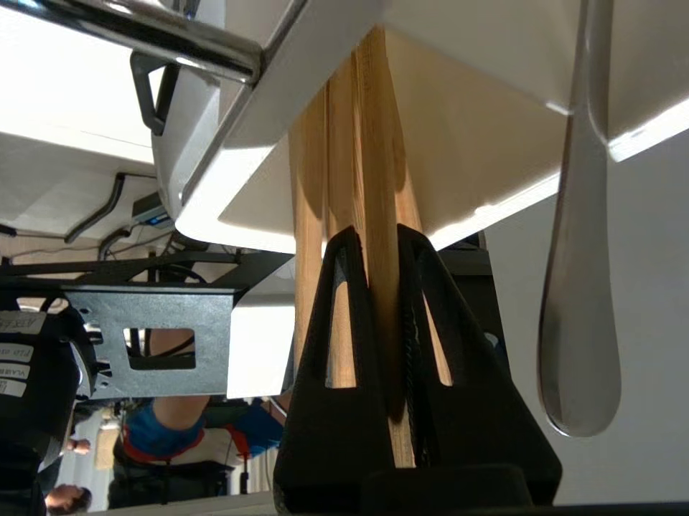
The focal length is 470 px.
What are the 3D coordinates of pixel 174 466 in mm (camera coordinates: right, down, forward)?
(-461, 566, 1246)

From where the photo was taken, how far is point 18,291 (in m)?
0.316

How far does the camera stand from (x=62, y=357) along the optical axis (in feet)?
1.082

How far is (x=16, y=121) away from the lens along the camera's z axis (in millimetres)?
868

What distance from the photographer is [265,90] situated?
0.087m

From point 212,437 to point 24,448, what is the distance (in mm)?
1112

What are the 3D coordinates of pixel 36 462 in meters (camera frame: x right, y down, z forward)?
(-0.199, 0.133, 0.294)

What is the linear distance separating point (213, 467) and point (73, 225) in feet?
2.483

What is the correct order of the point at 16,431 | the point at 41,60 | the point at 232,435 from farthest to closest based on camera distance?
the point at 232,435, the point at 41,60, the point at 16,431

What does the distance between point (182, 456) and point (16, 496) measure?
1086 mm

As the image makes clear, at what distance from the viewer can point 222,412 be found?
1.358m

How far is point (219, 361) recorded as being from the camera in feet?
1.287

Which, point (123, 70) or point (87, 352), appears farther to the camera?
point (123, 70)

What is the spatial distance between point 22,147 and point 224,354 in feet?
2.707

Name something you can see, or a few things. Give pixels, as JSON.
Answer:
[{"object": "chopsticks", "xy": [375, 144]}, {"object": "spoon", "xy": [579, 344]}]

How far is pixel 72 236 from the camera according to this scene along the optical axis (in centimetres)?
121.0

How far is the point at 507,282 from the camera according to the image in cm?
19.6

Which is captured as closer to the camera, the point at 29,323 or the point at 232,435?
the point at 29,323
